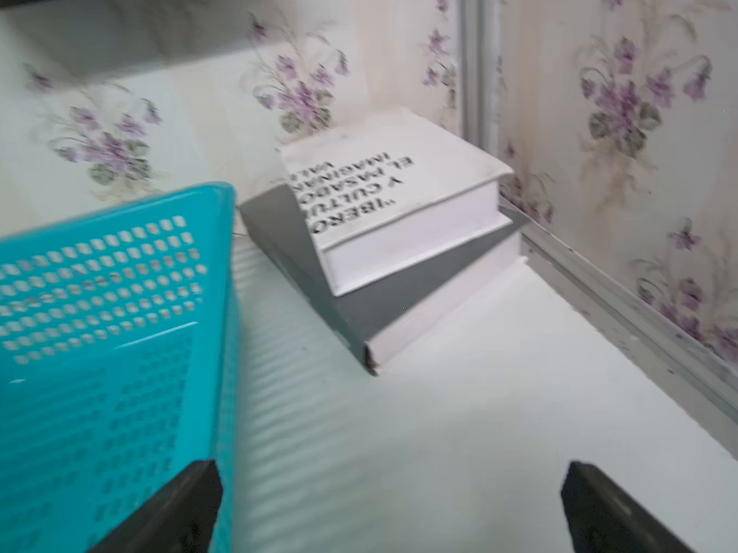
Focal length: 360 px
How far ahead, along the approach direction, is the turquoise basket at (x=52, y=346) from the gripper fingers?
17.7 cm
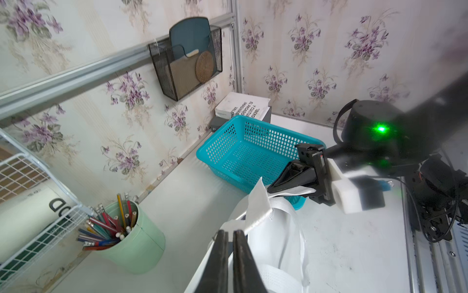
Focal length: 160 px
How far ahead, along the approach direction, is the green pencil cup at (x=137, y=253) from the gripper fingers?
15.6 cm
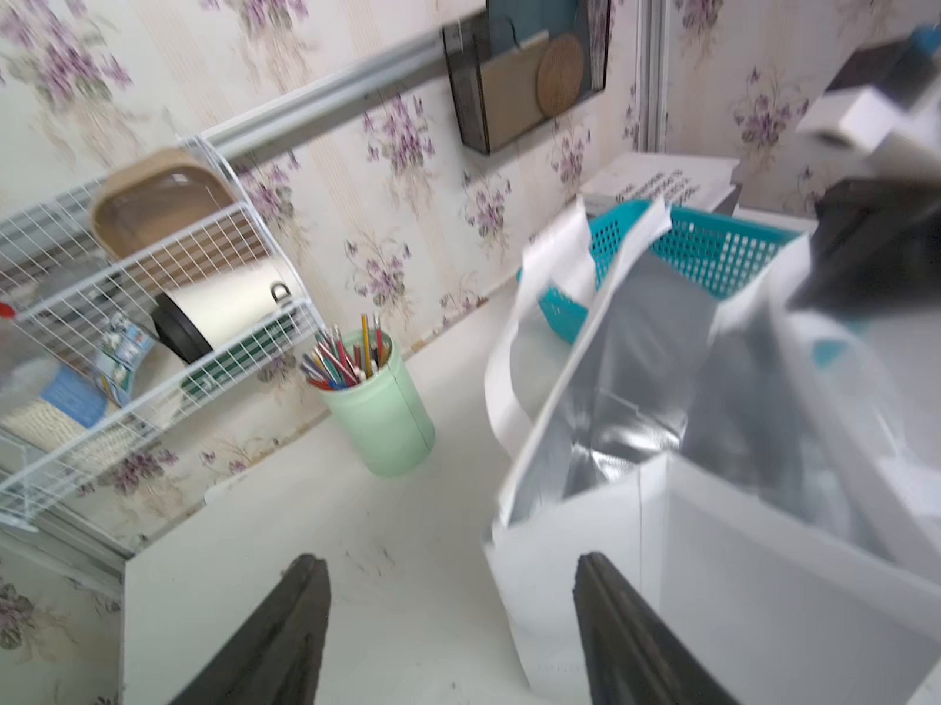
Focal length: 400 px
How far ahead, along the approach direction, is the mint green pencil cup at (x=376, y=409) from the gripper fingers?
30.7 cm
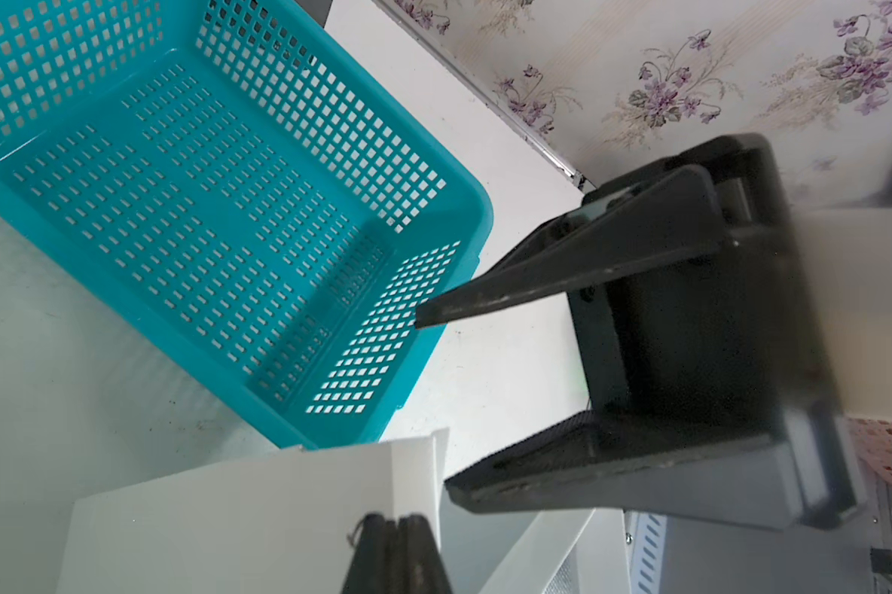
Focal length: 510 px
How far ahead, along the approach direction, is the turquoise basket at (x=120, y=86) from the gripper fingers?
38.2 cm
